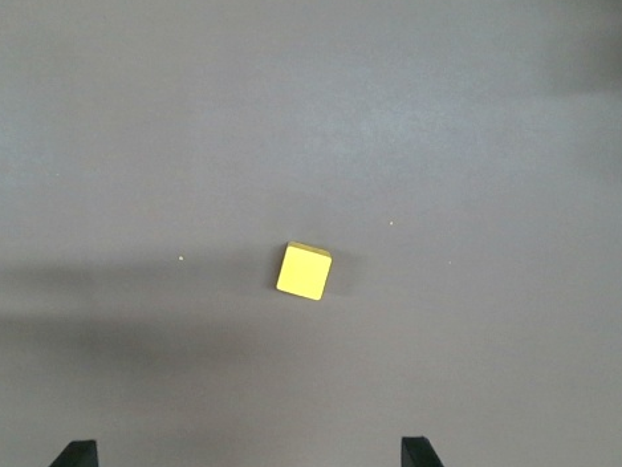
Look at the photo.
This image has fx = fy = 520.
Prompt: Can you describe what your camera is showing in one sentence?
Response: A single yellow block sits on a plain grey surface, with the tips of two dark gripper fingers visible at the bottom edge.

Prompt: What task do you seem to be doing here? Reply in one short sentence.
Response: I seem to be getting ready to pick up a small yellow block.

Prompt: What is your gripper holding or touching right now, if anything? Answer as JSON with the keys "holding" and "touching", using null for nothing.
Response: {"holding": null, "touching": null}

Prompt: Estimate the distance that separates the block @ (303, 272) and the spot at pixel (279, 443). In centimetres, please. Roughly is fine. Answer in a sentence.
Response: Taking depth into account, the block @ (303, 272) and the spot at pixel (279, 443) are 23 centimeters apart.

